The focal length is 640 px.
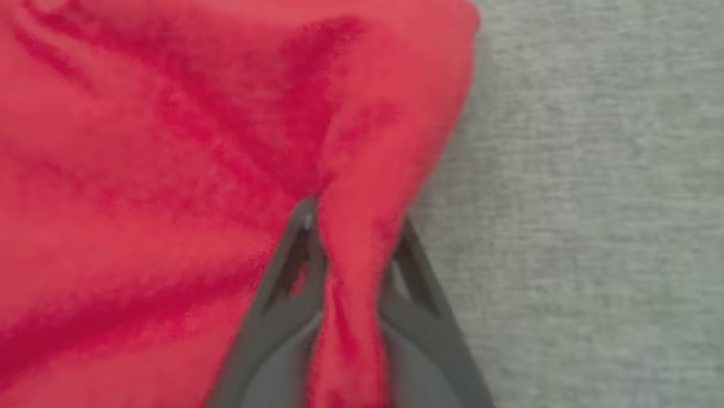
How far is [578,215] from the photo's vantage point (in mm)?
111

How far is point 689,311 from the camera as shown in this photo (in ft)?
0.330

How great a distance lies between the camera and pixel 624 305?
0.102 m

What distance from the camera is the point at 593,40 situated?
5.14 inches

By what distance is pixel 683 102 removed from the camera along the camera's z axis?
120mm

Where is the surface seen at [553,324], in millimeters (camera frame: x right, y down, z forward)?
(30, 19, 102)

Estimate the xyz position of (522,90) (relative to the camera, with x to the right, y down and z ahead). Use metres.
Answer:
(0.031, -0.023, 0.126)

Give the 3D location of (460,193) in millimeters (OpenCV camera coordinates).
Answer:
(17, -2, 116)

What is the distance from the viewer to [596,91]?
124mm

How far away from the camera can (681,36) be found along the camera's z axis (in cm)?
12.8

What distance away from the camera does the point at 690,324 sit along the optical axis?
100 mm

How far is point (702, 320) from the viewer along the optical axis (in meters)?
0.100

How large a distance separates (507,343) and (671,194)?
39mm
